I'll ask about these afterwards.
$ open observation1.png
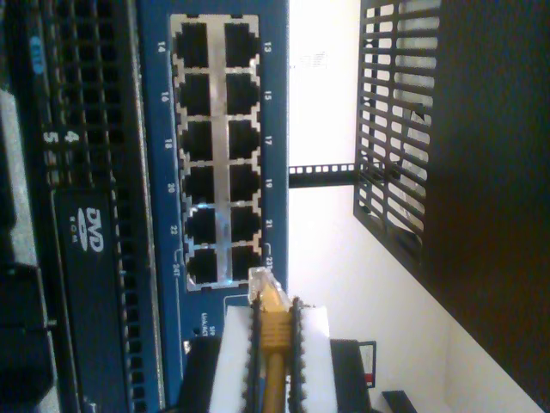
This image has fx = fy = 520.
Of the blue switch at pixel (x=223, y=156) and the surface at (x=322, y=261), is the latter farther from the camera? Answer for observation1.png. yes
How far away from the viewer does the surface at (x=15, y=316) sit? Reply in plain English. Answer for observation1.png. Somewhere near 0.157 meters.
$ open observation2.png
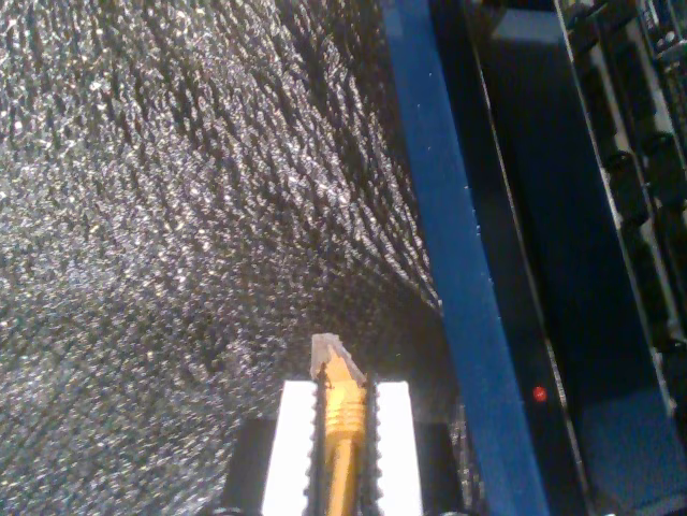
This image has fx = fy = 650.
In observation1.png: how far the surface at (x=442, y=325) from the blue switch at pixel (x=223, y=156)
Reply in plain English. Roughly 3.260 meters in a straight line.
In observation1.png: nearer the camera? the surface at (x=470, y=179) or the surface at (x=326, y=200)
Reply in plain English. The nearer one is the surface at (x=470, y=179).
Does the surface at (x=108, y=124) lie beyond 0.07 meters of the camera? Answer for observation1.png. yes
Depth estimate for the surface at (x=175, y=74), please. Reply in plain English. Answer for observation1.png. The camera is 0.155 meters from the surface at (x=175, y=74).
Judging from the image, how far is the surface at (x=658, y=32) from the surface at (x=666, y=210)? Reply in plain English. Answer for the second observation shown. approx 0.094 meters
